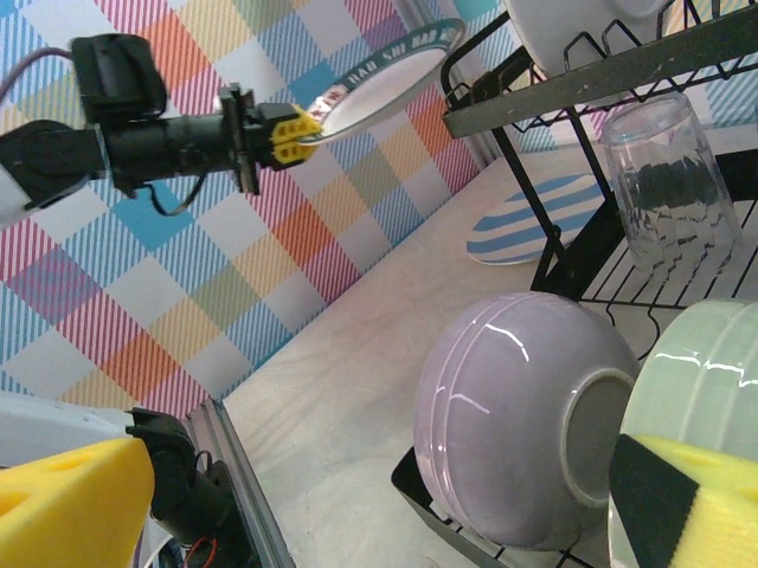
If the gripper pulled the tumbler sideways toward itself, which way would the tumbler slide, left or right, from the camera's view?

left

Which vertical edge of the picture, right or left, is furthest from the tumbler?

left

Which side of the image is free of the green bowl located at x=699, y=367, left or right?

left

